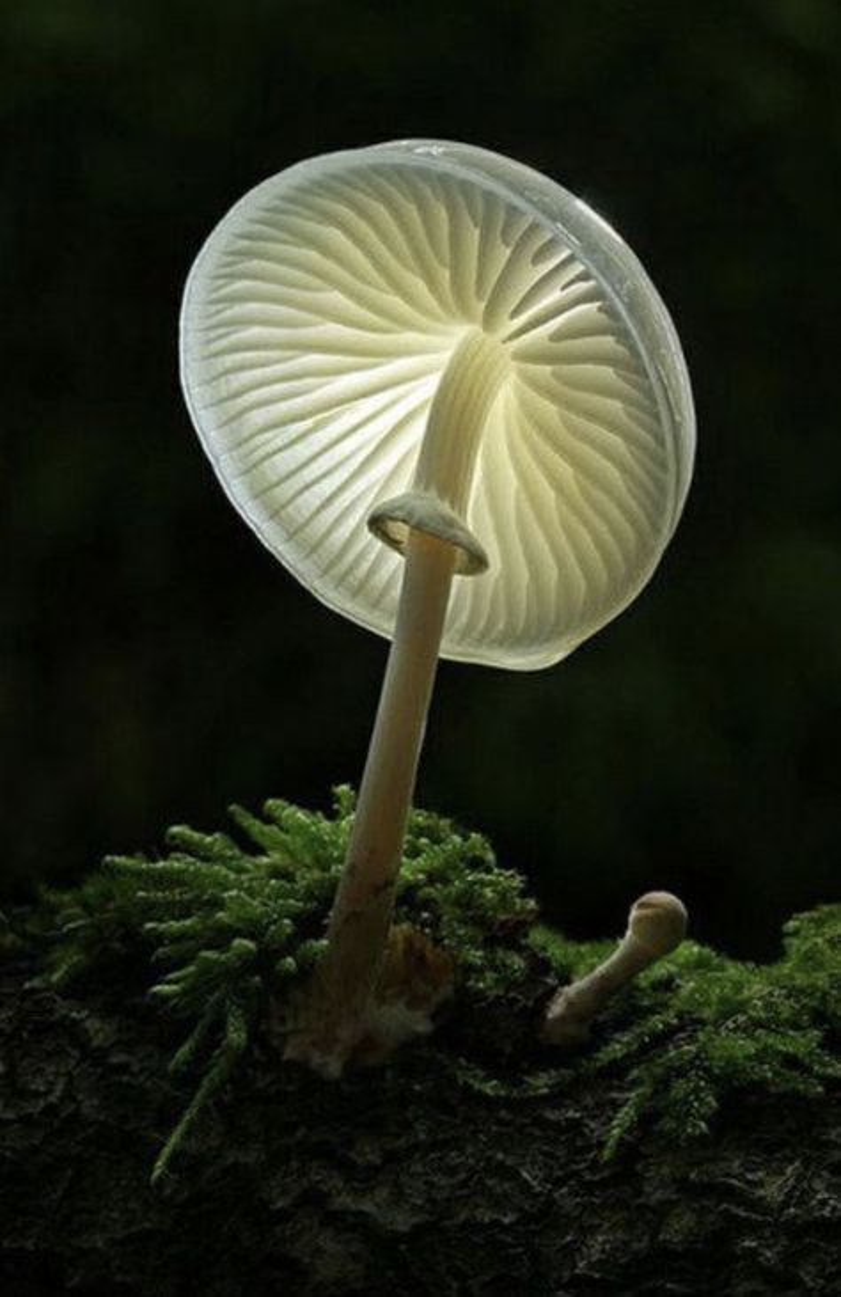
### Jaw opening for the mushroom @ (430, 446)?
Close to 1.7 in.

### Figure out the length of the mushroom @ (430, 446).
About 3.2 in, I think.

### Compute the real length of the slender white stalk @ (398, 719).
Best guess, 2.5 in.

### Estimate the true distance between the slender white stalk @ (398, 719) and the mushroom @ (430, 446).
I'd say 0.9 in.

